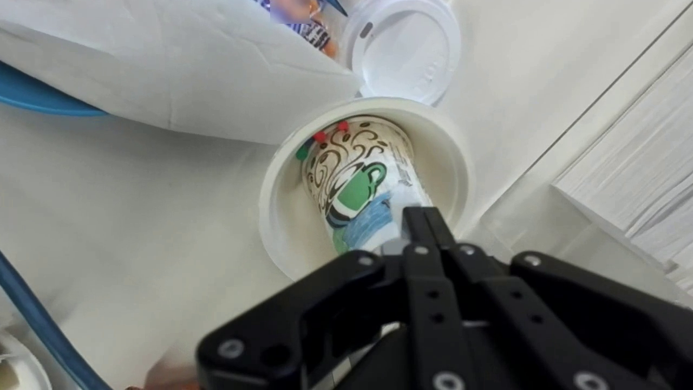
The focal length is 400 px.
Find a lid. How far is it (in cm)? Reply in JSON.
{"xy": [400, 46], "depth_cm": 26.3}
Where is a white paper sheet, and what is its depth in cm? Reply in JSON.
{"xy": [191, 66], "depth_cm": 19.3}
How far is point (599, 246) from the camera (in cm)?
39.4
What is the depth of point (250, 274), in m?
0.35
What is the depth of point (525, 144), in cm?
33.7
